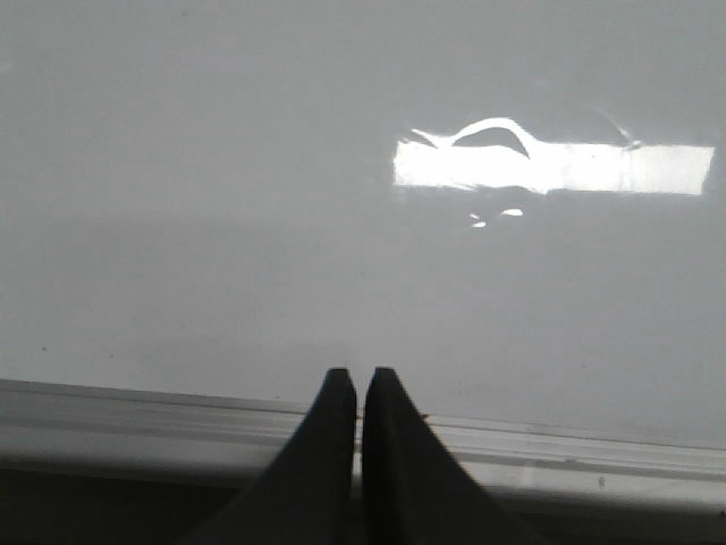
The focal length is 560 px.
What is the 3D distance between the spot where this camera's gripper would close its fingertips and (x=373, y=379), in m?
0.014

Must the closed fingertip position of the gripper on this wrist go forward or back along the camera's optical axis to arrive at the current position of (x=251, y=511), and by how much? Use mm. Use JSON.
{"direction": "back", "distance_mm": 50}

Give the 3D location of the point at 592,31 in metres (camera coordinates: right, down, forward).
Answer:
(0.069, -0.065, 0.169)

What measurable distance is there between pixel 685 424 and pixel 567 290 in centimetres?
4.9

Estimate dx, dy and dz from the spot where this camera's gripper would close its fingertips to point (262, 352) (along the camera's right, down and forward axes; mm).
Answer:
(-28, -4, 43)

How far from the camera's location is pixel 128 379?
0.157 m

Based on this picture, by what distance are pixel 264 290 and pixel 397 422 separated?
8.2 cm

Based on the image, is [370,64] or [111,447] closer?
[111,447]

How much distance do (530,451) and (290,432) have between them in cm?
5.8

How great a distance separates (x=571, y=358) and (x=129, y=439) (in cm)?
11.8

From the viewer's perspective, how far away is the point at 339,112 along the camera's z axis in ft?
0.545

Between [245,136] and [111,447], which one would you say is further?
[245,136]

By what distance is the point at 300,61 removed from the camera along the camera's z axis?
168mm

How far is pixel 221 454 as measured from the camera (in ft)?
0.421

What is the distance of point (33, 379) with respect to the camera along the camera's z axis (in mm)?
155

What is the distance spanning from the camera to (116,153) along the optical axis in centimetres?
16.7

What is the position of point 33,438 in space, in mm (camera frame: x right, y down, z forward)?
(-75, 43, 129)

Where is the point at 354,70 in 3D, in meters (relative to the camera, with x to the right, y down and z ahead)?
(-0.003, -0.053, 0.167)

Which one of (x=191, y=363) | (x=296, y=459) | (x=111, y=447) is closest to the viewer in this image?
(x=296, y=459)

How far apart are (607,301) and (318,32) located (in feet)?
0.382

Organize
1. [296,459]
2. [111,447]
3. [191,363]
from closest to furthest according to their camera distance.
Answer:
[296,459]
[111,447]
[191,363]

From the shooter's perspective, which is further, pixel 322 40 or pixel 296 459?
pixel 322 40

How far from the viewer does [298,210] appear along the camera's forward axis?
0.164 meters

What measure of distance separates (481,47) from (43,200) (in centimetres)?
13.6

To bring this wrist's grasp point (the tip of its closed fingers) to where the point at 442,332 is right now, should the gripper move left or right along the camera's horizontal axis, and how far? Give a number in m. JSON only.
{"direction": "right", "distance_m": 0.023}

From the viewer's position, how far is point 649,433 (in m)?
0.158

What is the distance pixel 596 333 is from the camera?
16.2 cm
